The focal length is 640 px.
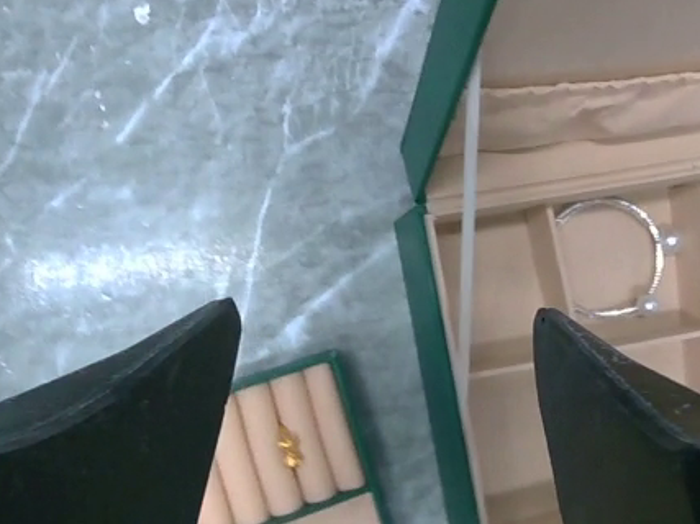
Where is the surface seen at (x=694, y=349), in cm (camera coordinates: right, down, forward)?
(19.1, 4.9, 34.1)

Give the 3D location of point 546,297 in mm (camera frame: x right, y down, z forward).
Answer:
(105, 19, 336)

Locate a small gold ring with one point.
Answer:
[289, 447]

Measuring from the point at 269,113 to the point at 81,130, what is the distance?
0.305 ft

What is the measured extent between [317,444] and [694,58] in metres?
0.238

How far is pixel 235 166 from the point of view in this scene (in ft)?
1.104

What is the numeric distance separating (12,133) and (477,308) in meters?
0.250

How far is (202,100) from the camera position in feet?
1.105

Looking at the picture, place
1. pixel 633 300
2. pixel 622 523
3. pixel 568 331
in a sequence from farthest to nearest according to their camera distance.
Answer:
pixel 633 300, pixel 568 331, pixel 622 523

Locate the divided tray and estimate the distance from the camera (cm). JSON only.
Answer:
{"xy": [348, 426], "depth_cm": 31.3}

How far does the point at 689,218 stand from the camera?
34.0 cm

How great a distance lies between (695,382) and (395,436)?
0.555ft

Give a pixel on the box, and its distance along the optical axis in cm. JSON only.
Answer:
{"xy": [436, 321], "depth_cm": 28.6}

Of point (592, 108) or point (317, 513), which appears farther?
point (317, 513)

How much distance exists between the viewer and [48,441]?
77 mm

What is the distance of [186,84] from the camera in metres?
0.337

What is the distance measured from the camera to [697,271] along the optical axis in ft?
1.101

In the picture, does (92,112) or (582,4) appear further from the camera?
(92,112)

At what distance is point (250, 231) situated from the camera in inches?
13.18

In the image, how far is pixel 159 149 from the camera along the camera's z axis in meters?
0.333
